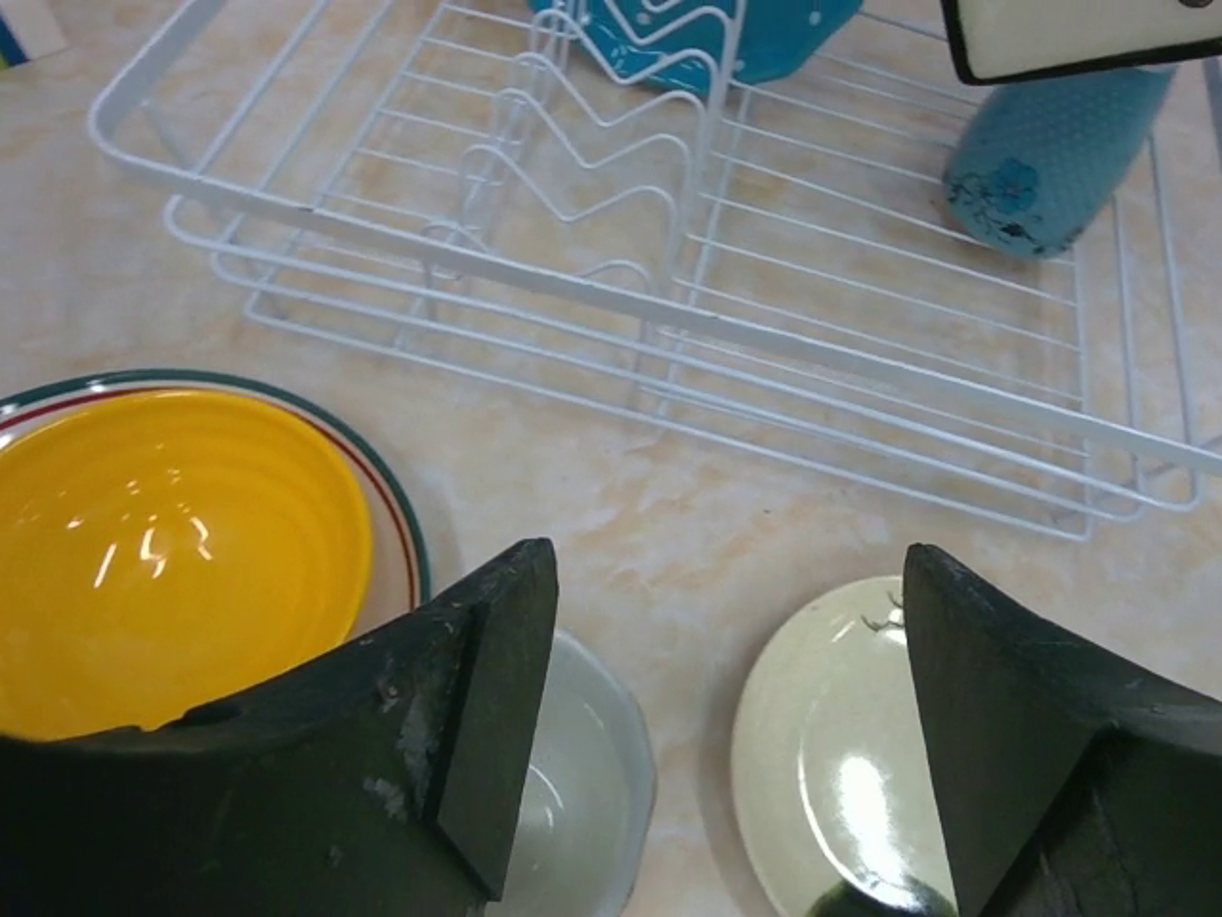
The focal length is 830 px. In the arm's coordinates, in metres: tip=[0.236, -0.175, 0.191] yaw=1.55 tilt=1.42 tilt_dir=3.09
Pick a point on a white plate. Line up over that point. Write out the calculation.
White plate: at (831, 768)
Going straight down, the gripper lands at: (629, 760)
Gap right in the image ≈ 0.074 m
Gap up in the image ≈ -0.001 m
Image right, in the arm's axes = (cos(yaw), sin(yaw)) = (cos(1.55), sin(1.55)) = (0.021, 1.000)
Image up, in the arm's axes = (-sin(yaw), cos(yaw)) = (-1.000, 0.021)
Move = gap right × image right + gap up × image up = 0.074 × (0.021, 1.000) + (-0.001) × (-1.000, 0.021) = (0.003, 0.074) m
Target = tip + move = (0.236, -0.175) + (0.003, 0.074) = (0.239, -0.101) m
Distance to move = √(0.003² + 0.074²) = 0.074 m
Already lined up (within 0.02 m)? 0.074 ≥ 0.02, so no
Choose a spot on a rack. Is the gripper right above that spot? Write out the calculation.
Rack: at (673, 256)
Going straight down, the gripper lands at: (629, 760)
Gap right in the image ≈ 0.006 m
Gap up in the image ≈ 0.237 m
Image right, in the arm's axes = (cos(yaw), sin(yaw)) = (cos(1.55), sin(1.55)) = (0.021, 1.000)
Image up, in the arm's axes = (-sin(yaw), cos(yaw)) = (-1.000, 0.021)
Move = gap right × image right + gap up × image up = 0.006 × (0.021, 1.000) + 0.237 × (-1.000, 0.021) = (-0.237, 0.011) m
Target = tip + move = (0.236, -0.175) + (-0.237, 0.011) = (-0.001, -0.164) m
Distance to move = √((-0.237)² + 0.011²) = 0.237 m
Lined up (within 0.02 m)? 0.237 ≥ 0.02, so no
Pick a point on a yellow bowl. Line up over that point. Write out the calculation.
Yellow bowl: at (140, 562)
Going straight down, the gripper lands at: (629, 760)
Gap right in the image ≈ -0.161 m
Gap up in the image ≈ 0.044 m
Image right, in the arm's axes = (cos(yaw), sin(yaw)) = (cos(1.55), sin(1.55)) = (0.021, 1.000)
Image up, in the arm's axes = (-sin(yaw), cos(yaw)) = (-1.000, 0.021)
Move = gap right × image right + gap up × image up = -0.161 × (0.021, 1.000) + 0.044 × (-1.000, 0.021) = (-0.047, -0.160) m
Target = tip + move = (0.236, -0.175) + (-0.047, -0.160) = (0.189, -0.335) m
Distance to move = √((-0.047)² + (-0.160)²) = 0.167 m
Already lined up (within 0.02 m)? 0.167 ≥ 0.02, so no
